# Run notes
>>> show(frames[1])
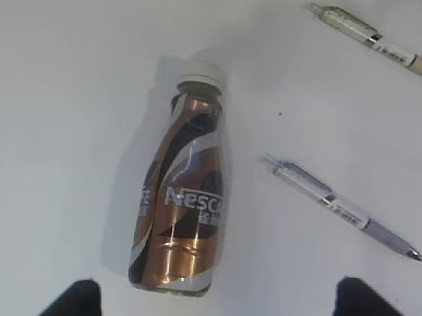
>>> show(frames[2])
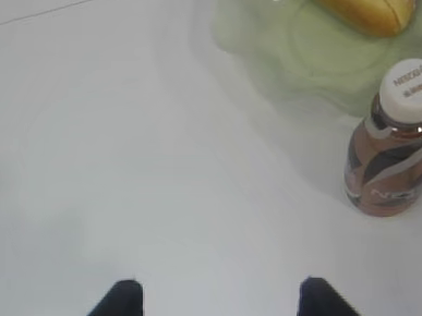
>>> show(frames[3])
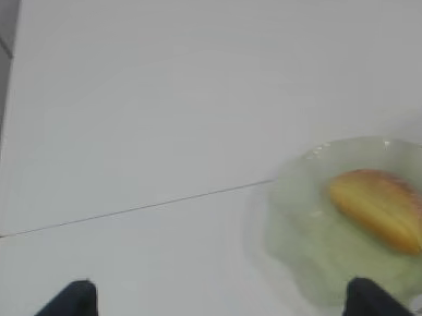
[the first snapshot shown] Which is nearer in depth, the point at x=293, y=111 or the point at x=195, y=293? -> The point at x=195, y=293.
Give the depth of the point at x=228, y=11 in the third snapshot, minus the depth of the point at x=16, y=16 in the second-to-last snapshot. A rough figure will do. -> 0.33 metres.
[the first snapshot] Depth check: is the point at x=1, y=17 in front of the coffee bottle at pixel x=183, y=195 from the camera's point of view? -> No.
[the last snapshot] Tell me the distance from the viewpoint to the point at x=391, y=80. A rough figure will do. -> 0.72 metres.
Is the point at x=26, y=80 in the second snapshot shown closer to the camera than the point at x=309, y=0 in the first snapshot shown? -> No.
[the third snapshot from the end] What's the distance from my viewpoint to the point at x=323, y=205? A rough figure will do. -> 0.42 metres.
